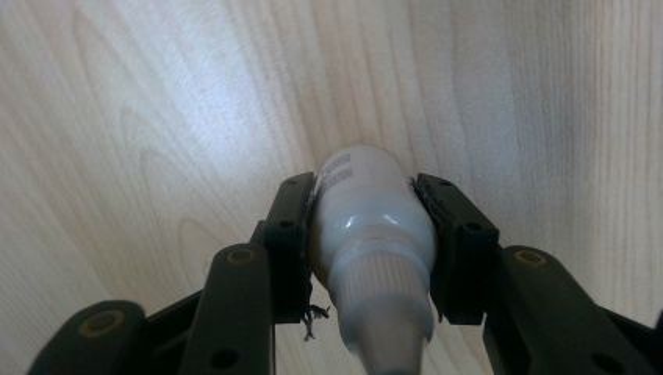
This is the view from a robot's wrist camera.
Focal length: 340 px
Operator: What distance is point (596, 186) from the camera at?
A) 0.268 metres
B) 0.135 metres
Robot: B
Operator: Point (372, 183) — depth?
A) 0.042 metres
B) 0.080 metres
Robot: B
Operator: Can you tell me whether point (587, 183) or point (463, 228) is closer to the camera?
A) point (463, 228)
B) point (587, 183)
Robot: A
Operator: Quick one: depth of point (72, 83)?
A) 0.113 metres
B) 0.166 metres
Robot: A
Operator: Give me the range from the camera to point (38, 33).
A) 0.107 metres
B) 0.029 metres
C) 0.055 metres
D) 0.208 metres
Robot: A
